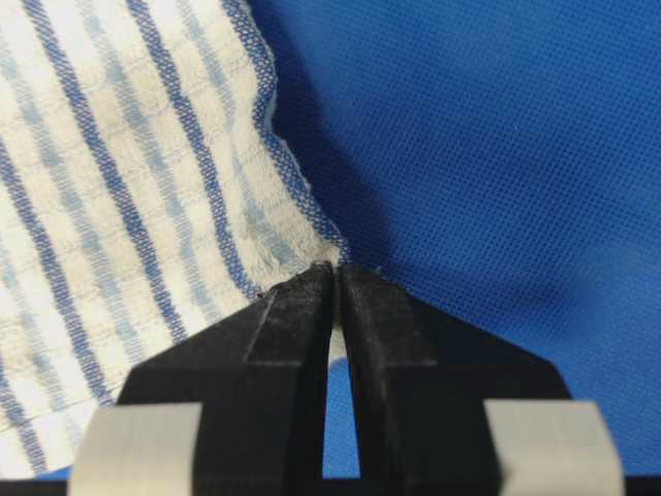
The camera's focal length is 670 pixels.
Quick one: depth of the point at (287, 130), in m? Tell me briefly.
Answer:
In camera coordinates, the point at (287, 130) has a depth of 0.180 m.
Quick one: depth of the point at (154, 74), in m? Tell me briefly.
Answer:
In camera coordinates, the point at (154, 74) has a depth of 0.173 m.
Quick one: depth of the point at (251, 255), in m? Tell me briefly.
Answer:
In camera coordinates, the point at (251, 255) has a depth of 0.169 m.
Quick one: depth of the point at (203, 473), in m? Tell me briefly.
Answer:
In camera coordinates, the point at (203, 473) has a depth of 0.077 m.
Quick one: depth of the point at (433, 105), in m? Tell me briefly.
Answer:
In camera coordinates, the point at (433, 105) has a depth of 0.175 m.
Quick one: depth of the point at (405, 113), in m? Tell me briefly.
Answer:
In camera coordinates, the point at (405, 113) has a depth of 0.177 m.
